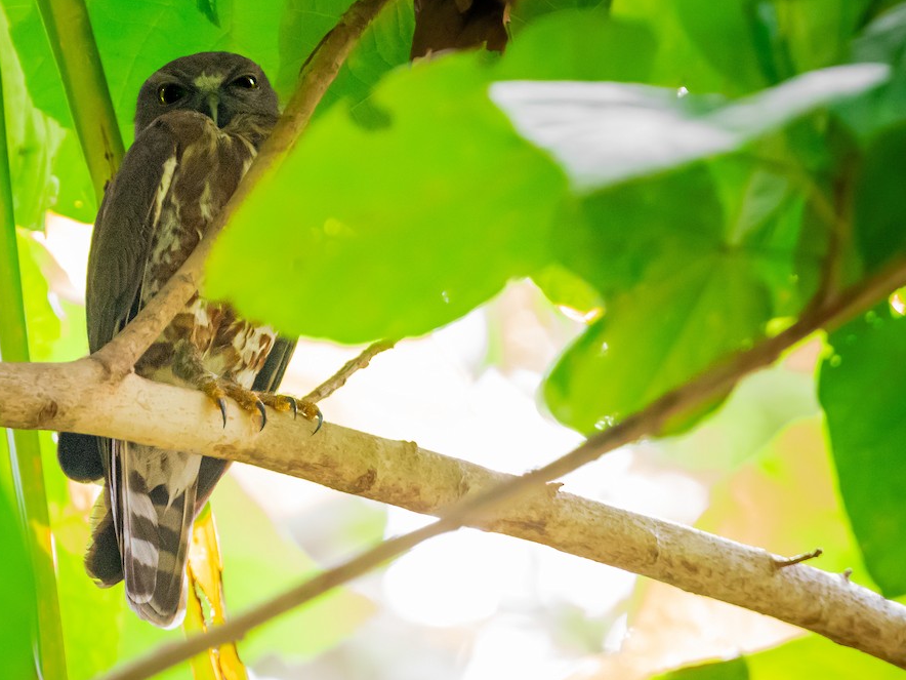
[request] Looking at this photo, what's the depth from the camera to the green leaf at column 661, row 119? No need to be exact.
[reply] 76 cm
